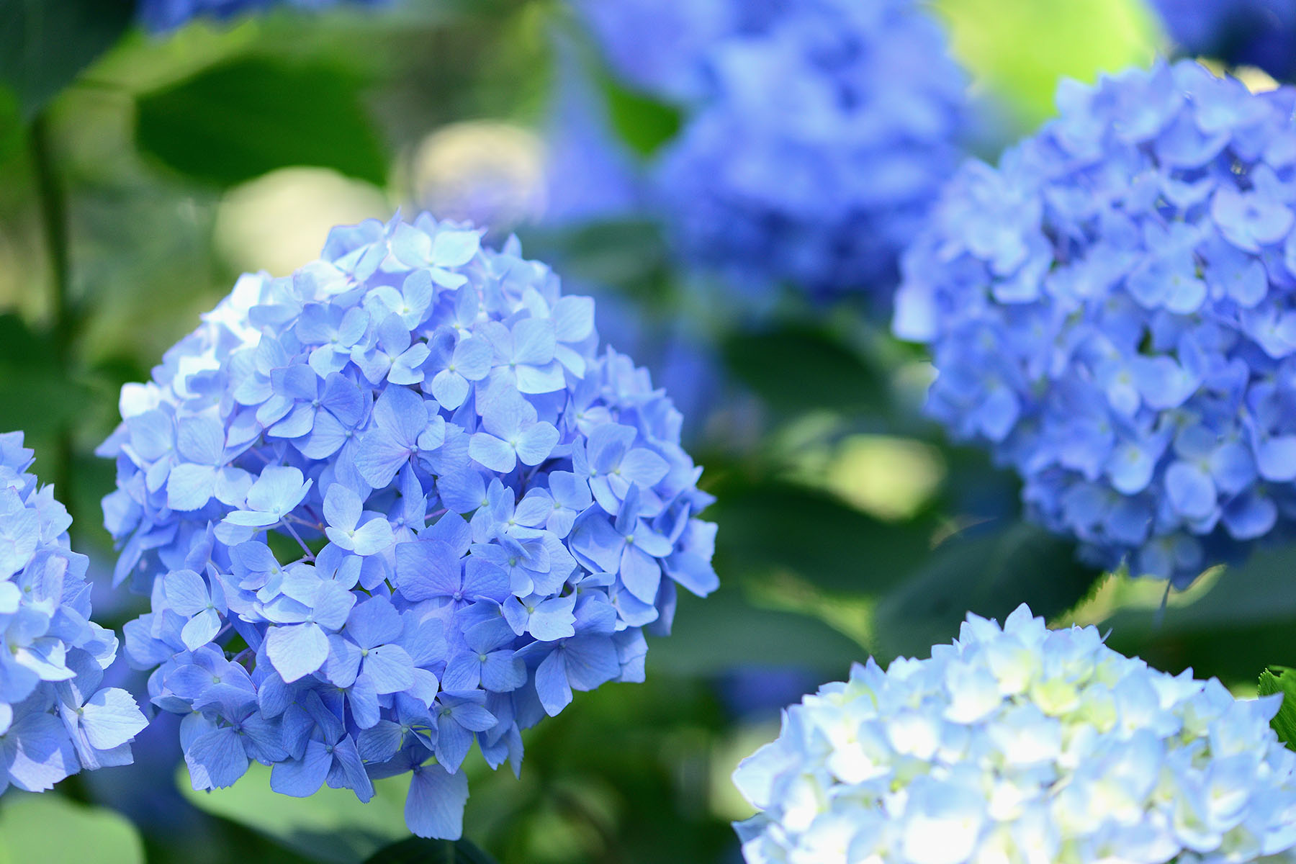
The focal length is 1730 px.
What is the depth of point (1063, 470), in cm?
58.2
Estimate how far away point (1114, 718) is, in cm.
45.2
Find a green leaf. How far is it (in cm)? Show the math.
Location: (261, 122)
Edge pixels: (136, 119), (372, 127)
Apparent span = sqrt((372 - 136)**2 + (127 - 119)**2) = 236 px
Real span ~ 10.0 cm
Distance = focal length * real span / apparent span = 1730 * 10.0 / 236 = 73.3 cm
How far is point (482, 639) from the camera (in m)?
0.476
